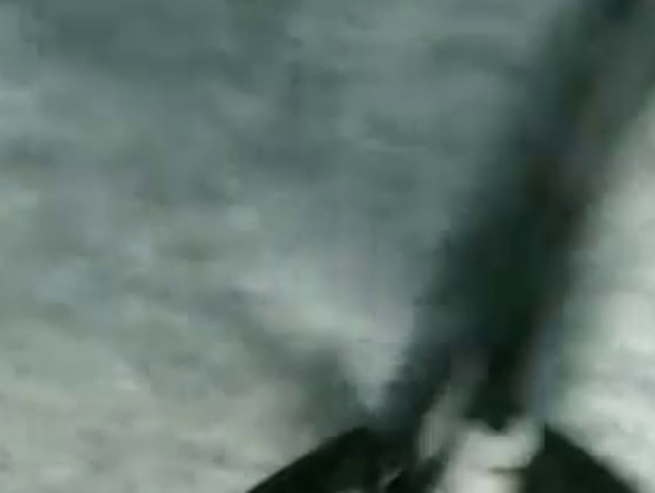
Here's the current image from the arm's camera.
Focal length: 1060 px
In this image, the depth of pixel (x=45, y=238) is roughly 4.0 inches.
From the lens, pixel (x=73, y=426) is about 4.6 inches away.
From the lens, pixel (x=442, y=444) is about 4.3 inches away.
